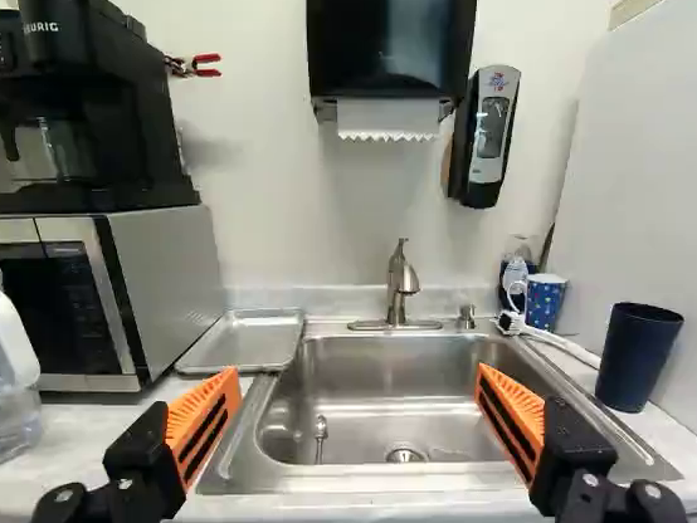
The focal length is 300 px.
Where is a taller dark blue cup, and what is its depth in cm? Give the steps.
Pixel: (635, 356)
Endpoints: (618, 410), (650, 306)
Size in pixels = √((650 - 618)² + (410 - 306)²) = 109 px
Real size ≈ 18.2 cm
Depth = focal length · real size / size in pixels = 300 · 18.2 / 109 = 50.1 cm
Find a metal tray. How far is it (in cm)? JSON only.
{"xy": [244, 340], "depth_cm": 76.3}
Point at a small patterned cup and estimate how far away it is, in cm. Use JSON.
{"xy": [544, 307], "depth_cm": 74.5}
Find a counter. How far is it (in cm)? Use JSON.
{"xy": [81, 445], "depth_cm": 44.0}
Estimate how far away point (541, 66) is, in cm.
70.6
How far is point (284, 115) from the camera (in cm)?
73.7
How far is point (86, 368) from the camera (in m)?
0.495
